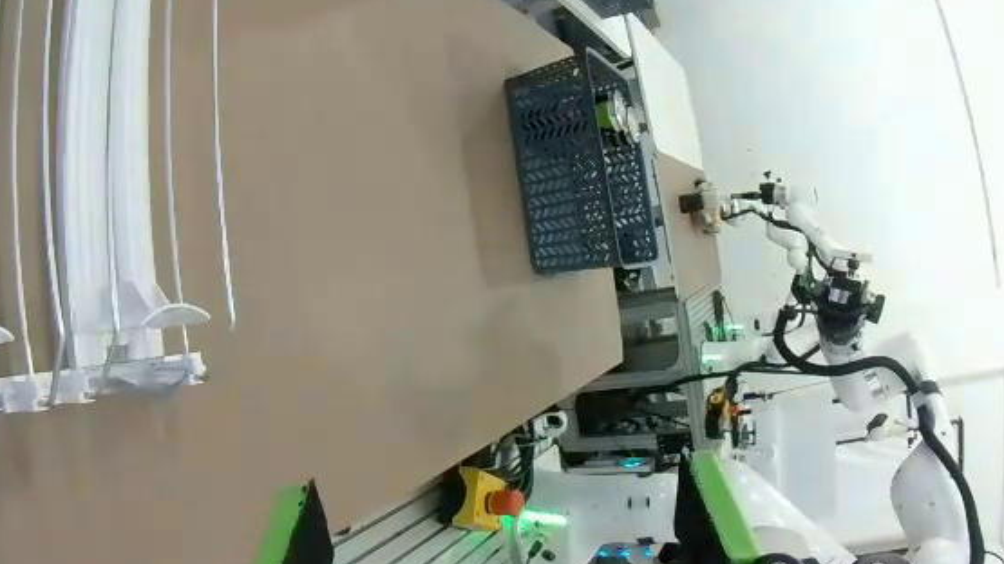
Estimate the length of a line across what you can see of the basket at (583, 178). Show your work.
Actual size ≈ 28.2 cm
Opposite edges: (565, 60), (596, 267)
Size in pixels = sqrt((596 - 565)^2 + (267 - 60)^2) = 209 px
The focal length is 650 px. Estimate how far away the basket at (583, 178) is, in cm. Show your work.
Distance from the camera = focal length * actual size / size in pixels = 650 * 28.2 / 209 = 87.7 cm
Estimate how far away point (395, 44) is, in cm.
64.6
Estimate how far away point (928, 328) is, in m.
3.691
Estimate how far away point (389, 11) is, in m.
0.645
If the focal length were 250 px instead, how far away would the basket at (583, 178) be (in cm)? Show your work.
Distance from the camera = focal length * actual size / size in pixels = 250 * 28.2 / 209 = 33.7 cm
